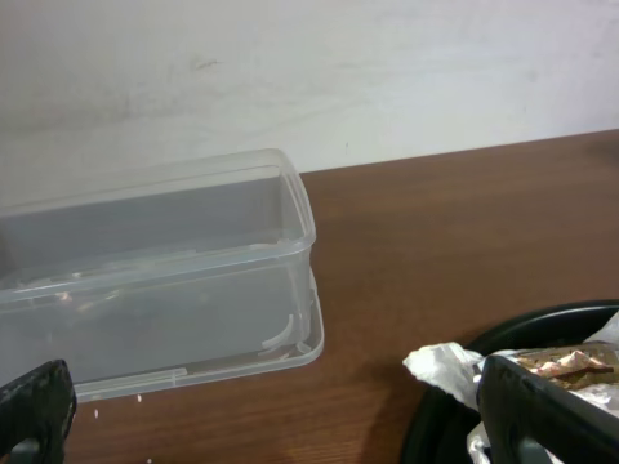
What distance separates the spot at [415, 209] from the camera?
=> 507 mm
What's the distance to the spot at [316, 440] from the camera position?
=> 262 mm
From the camera, how far is the spot at [216, 419]?
=> 278 mm
What distance separates the spot at [230, 329] from the camera?
=> 310 mm
Tell me whether the spot at [307, 221] is closer to the camera than the spot at [574, 120].
=> yes
